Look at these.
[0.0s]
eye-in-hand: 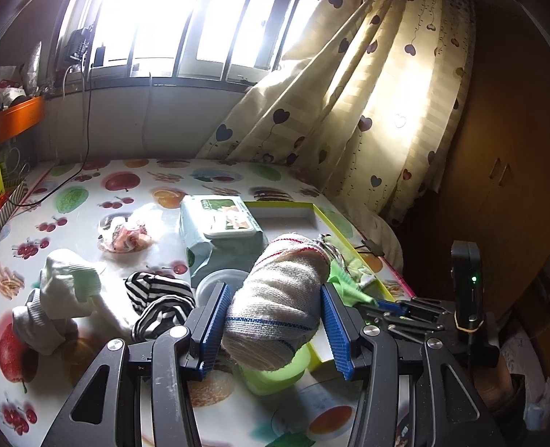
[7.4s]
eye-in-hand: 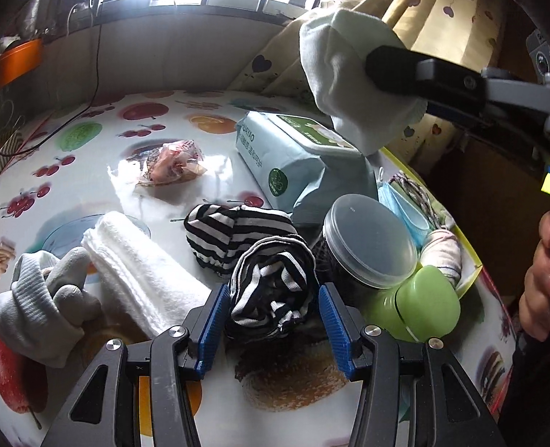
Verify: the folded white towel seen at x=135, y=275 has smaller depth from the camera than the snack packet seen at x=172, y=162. yes
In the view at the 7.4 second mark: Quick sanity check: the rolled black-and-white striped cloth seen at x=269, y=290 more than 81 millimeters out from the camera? yes
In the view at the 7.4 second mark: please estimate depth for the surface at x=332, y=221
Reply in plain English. In camera coordinates, the surface at x=332, y=221 has a depth of 127 millimeters.
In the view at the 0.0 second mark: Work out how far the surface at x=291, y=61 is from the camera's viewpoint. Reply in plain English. The camera's distance to the surface at x=291, y=61 comes out to 502 millimeters.
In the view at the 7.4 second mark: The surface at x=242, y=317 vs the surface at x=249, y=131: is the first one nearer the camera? yes
